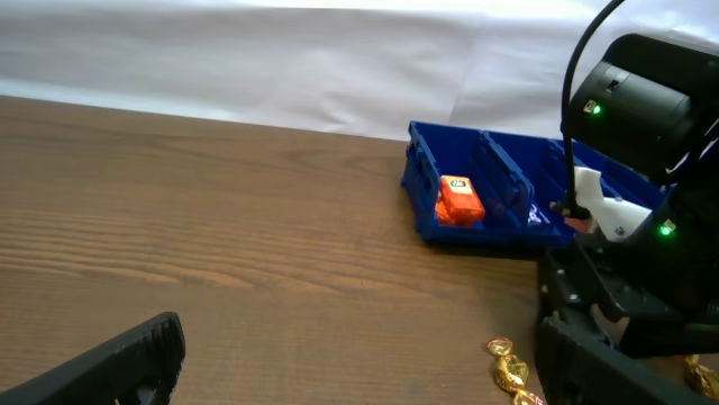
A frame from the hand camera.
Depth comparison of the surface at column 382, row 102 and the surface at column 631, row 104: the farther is the surface at column 382, row 102.
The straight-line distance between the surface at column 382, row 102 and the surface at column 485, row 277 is 35 centimeters.
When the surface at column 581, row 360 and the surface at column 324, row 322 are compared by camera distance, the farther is the surface at column 324, row 322.
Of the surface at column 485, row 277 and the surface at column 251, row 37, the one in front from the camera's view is the surface at column 485, row 277.
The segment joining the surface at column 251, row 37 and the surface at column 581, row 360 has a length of 59 centimeters.
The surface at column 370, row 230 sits 41 centimeters from the camera.
